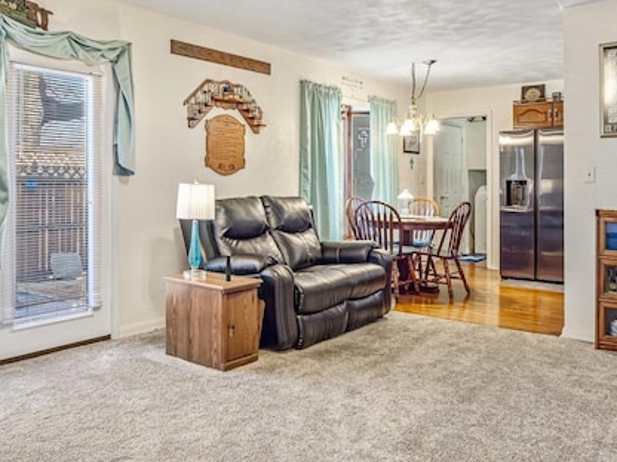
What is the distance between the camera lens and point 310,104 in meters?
5.99

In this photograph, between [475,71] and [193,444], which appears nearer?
[193,444]

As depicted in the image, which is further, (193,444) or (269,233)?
(269,233)

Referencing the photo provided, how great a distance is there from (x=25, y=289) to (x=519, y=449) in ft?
9.62

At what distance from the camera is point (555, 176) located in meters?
7.06

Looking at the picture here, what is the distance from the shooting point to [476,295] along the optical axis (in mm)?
6219

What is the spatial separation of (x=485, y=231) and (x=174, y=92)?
5447 mm

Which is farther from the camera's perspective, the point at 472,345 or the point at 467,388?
the point at 472,345

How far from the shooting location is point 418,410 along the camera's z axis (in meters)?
3.01

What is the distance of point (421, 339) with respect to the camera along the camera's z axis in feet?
14.3

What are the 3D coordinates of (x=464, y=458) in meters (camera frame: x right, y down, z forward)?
(0.62, 0.92, 2.53)

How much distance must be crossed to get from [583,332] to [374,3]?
2830mm

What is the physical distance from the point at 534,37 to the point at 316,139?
86.7 inches

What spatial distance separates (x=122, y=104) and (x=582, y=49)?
11.0 ft

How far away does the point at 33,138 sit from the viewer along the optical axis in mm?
3624

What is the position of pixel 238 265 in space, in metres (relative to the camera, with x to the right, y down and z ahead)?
(-0.49, 0.24, 4.00)

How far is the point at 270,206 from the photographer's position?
4.89 metres

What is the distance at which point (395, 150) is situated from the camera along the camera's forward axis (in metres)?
7.82

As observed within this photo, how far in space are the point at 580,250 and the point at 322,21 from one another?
2.62 meters

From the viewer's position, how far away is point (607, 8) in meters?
4.30

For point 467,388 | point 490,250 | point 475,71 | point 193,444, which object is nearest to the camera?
point 193,444

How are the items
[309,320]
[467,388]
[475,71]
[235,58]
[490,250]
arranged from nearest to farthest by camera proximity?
[467,388] < [309,320] < [235,58] < [475,71] < [490,250]

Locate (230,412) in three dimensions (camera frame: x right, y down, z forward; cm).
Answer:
(-39, 88, 290)
